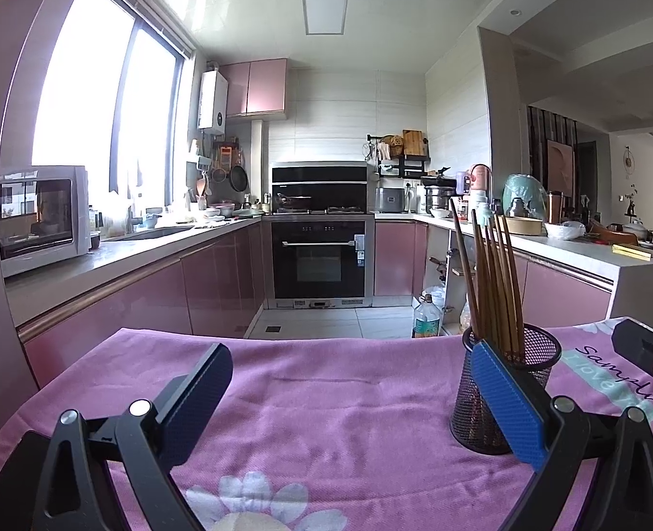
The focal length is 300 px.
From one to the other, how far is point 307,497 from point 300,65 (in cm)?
312.1

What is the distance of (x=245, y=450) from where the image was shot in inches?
8.42

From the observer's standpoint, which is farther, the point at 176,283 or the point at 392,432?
the point at 176,283

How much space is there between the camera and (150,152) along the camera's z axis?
1724 millimetres

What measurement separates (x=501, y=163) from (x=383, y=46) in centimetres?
145.7

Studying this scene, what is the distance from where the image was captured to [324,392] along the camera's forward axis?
30.1 centimetres

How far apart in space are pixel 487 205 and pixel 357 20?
163.5 cm

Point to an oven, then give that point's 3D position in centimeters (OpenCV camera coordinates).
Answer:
(320,256), at (-4.7, -7.2, 240.2)

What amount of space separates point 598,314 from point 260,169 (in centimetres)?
277.5

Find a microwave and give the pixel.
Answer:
(43, 217)

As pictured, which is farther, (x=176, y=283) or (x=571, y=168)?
(x=571, y=168)

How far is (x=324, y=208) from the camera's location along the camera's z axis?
2.678m

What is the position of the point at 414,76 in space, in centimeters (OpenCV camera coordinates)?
(87.9, -197.1, 254.4)

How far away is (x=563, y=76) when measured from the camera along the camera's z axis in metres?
1.635

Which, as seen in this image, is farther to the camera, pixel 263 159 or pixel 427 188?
pixel 263 159

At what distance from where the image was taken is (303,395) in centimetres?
29.6

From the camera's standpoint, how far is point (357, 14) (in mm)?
1537

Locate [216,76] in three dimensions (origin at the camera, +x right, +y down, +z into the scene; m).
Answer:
(-0.969, -1.582, 2.029)

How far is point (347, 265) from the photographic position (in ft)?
7.951
